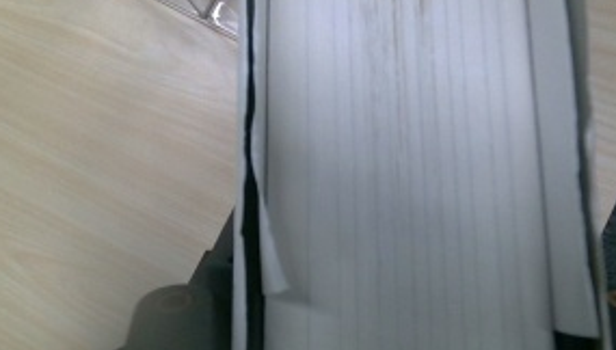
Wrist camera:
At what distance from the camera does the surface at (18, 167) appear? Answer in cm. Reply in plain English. The z-distance from the camera to the surface at (18, 167) is 32.9 centimetres.
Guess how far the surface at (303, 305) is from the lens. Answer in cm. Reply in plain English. The distance between the lens and the surface at (303, 305) is 6.8 centimetres.
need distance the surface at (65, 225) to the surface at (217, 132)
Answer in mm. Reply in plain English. Going straight from the surface at (65, 225) to the surface at (217, 132) covers 121 millimetres.
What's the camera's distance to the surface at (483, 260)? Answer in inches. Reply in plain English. The estimated depth of the surface at (483, 260) from the camera is 2.6 inches.
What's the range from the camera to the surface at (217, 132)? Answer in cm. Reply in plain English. The depth of the surface at (217, 132) is 31.1 centimetres.
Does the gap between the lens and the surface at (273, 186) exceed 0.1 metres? No.
